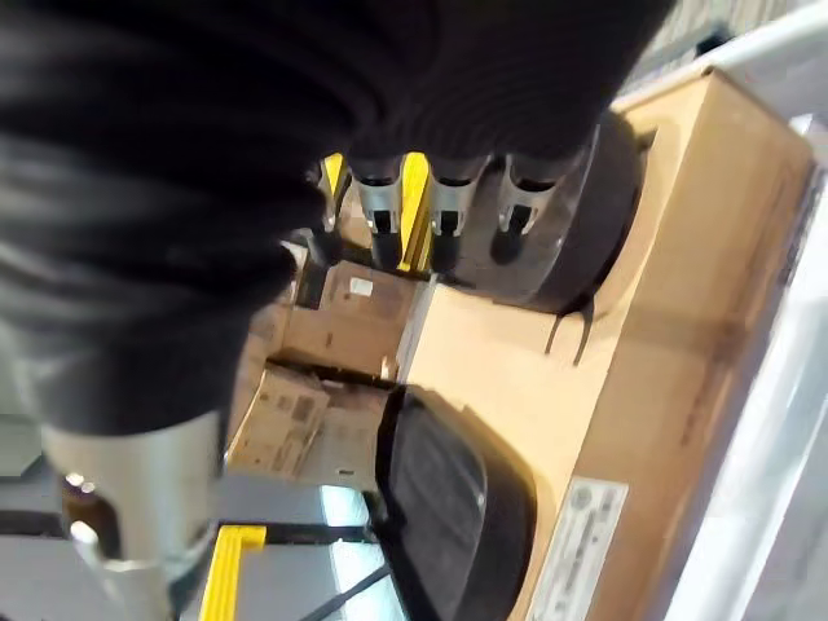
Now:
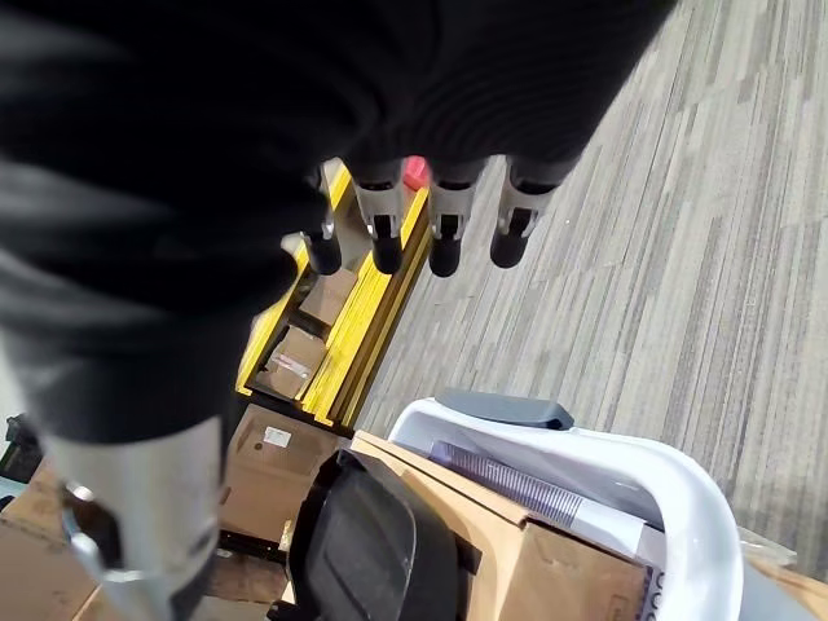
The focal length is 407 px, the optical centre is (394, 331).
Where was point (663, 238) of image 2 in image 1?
out of view
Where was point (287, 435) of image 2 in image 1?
[370, 284]
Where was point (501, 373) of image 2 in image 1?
hidden
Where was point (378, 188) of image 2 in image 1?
on the gripper
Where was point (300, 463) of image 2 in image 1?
[386, 310]
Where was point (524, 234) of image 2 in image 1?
on the gripper
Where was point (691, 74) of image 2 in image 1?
out of view
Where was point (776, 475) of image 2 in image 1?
out of view
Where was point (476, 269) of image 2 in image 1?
hidden
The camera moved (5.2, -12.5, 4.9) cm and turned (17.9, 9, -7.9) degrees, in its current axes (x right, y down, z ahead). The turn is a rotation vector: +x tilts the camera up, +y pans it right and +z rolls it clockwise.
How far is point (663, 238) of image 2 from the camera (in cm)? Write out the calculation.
In image 1: out of view, so can't triangulate
Depth ≈ 89.9 cm
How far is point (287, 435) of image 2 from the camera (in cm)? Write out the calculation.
In image 1: (370, 284)
Lens distortion: small
With the camera's turn undone = (370, 284) rotated by (-17.9, -9, 7.9) degrees = (302, 405)
Disparity in y = 405 - 435 = -30 px
Pixels from centre = 405 - 331 = 74 px
Depth = (focal length × move down - pixels from centre × move ahead) / disparity = (407 × (-12.5) - 74 × 4.9) / (-30) = (-5087.5 - 362.6) / (-30) = -5450.1 / (-30) = 181.7 cm
